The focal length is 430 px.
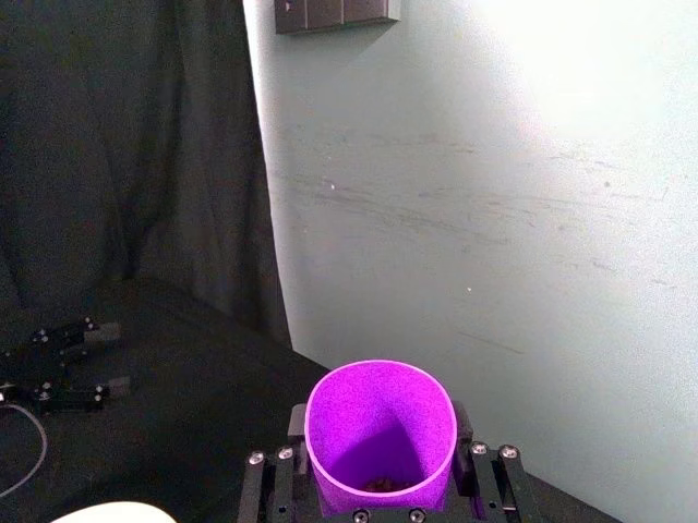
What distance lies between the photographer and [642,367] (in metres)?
0.61

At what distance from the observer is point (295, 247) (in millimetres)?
1032

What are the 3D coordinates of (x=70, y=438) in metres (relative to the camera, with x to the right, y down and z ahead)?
(-0.312, 0.199, 0.478)

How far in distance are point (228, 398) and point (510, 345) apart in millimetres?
473

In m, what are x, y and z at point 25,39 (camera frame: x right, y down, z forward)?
(-0.509, -0.351, 0.672)

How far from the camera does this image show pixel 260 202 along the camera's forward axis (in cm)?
91.6

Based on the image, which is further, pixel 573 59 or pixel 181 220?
pixel 181 220

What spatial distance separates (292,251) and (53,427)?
0.62m

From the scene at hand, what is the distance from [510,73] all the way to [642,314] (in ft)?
1.27

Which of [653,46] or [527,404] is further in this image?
[527,404]

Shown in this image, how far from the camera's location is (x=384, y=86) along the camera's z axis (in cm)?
75.4

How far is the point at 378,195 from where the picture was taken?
82.5 centimetres

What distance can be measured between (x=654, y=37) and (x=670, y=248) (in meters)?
0.26

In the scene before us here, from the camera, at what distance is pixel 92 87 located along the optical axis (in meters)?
0.75

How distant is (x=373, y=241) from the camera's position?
2.843ft

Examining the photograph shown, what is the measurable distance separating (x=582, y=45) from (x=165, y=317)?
29.45 inches

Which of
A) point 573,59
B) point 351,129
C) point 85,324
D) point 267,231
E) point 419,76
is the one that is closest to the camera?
point 85,324

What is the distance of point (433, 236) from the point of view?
77.2 cm

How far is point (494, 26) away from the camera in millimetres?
612

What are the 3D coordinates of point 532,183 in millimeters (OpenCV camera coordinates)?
(274, -117, 636)

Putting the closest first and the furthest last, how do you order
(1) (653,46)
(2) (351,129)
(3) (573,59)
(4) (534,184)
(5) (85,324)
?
(5) (85,324) → (1) (653,46) → (3) (573,59) → (4) (534,184) → (2) (351,129)

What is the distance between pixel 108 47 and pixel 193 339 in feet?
1.76

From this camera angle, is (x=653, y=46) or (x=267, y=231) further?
(x=267, y=231)
